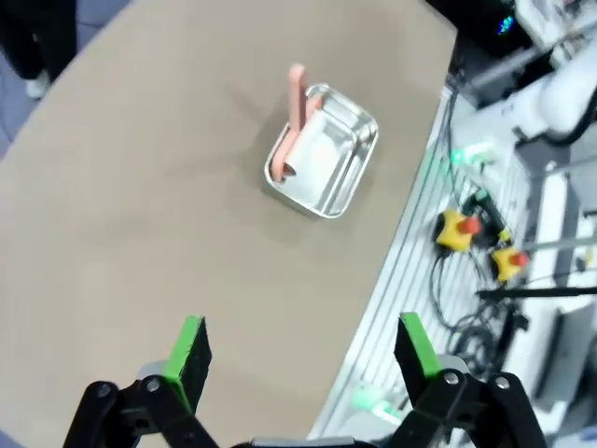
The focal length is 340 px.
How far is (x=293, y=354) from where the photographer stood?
465mm

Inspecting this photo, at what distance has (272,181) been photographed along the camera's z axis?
431mm

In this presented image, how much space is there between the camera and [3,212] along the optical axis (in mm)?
344

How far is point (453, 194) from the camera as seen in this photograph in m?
0.80

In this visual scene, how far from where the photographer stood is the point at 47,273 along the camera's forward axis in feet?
1.19

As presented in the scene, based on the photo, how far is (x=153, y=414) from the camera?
0.08 meters

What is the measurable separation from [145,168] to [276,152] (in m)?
0.18

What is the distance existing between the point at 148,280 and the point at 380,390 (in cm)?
52.6

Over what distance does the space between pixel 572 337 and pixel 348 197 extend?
0.92 meters

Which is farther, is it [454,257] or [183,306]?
[454,257]

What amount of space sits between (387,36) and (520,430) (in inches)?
28.49

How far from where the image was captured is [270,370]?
45.2 centimetres

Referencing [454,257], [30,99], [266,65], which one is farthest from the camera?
[30,99]

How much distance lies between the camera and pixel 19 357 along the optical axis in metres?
0.33

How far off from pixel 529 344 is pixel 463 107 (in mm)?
722

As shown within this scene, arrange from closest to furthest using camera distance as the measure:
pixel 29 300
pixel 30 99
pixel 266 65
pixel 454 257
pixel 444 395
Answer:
pixel 444 395 < pixel 29 300 < pixel 266 65 < pixel 454 257 < pixel 30 99

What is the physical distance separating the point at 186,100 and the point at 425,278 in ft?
2.02

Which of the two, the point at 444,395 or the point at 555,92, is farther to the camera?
the point at 555,92

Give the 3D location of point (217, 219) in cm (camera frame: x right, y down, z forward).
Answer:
(-10.8, -1.3, 45.2)

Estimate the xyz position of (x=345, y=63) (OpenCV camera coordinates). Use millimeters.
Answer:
(87, -301, 562)

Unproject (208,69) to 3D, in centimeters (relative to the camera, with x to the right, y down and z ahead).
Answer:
(-13.7, -24.6, 47.2)

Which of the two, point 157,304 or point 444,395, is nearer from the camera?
point 444,395

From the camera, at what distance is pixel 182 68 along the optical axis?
458 mm
